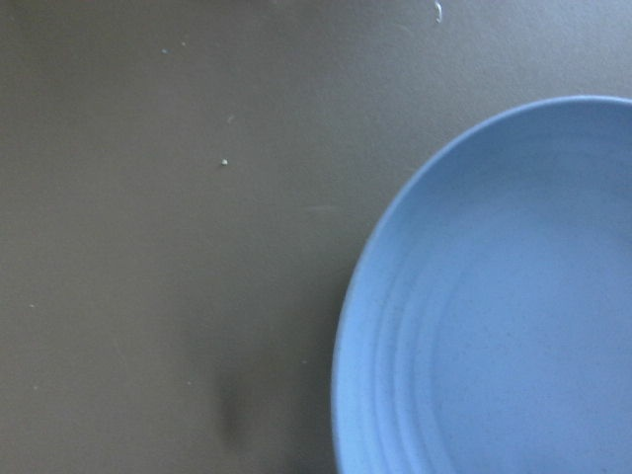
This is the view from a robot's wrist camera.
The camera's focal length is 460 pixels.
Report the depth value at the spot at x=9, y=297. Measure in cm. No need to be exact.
About 16 centimeters
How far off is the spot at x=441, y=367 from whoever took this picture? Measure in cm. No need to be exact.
About 18 centimeters
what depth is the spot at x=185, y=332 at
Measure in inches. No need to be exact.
About 7 inches
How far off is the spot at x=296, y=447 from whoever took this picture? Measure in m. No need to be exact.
About 0.17 meters
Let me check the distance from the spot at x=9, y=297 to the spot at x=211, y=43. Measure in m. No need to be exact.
About 0.12 meters
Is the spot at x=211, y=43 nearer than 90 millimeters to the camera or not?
No
